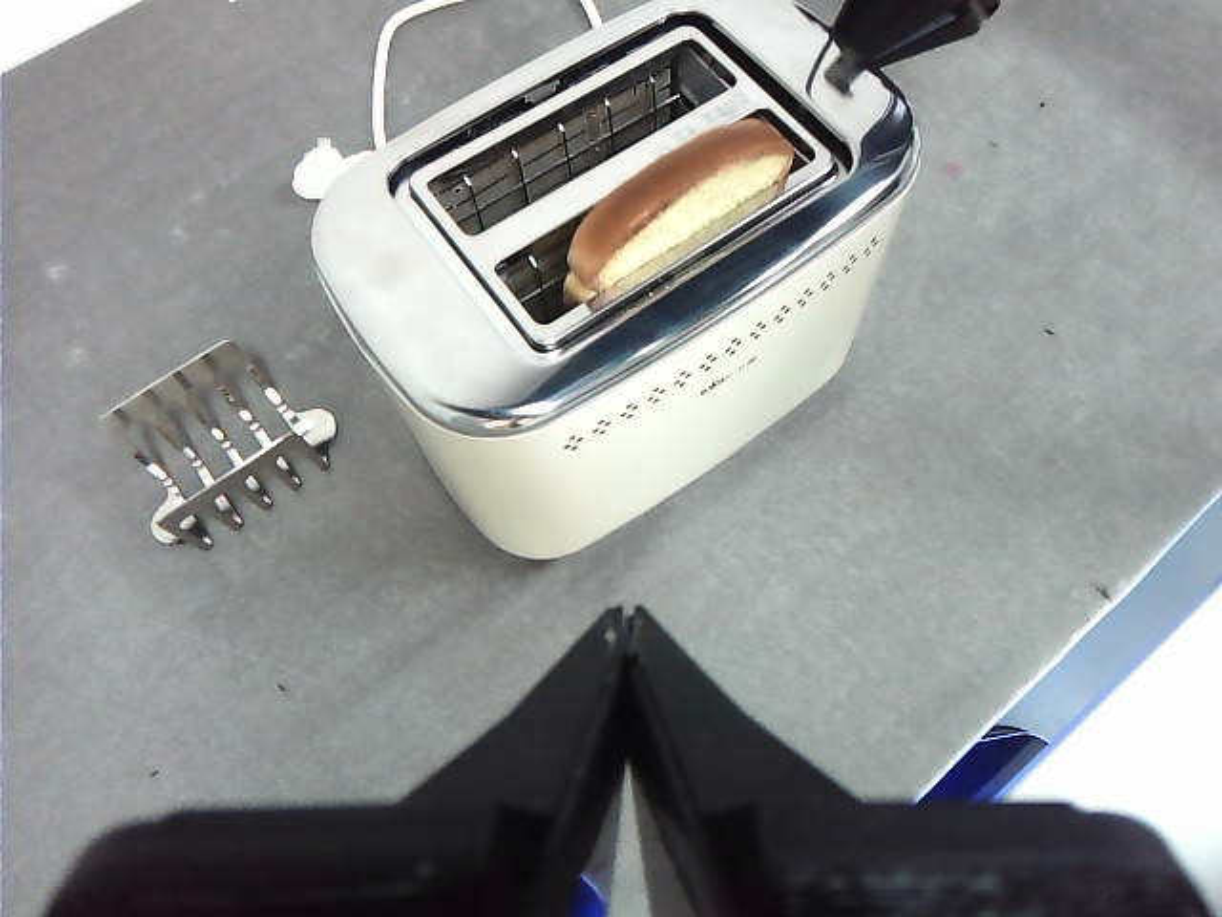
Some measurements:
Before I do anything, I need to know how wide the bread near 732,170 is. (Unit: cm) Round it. Approximately 4 centimetres
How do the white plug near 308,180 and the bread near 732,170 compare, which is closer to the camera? The bread
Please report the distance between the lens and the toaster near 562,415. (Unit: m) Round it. Approximately 0.32 metres
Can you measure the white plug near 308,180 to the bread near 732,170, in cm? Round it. Approximately 37 centimetres
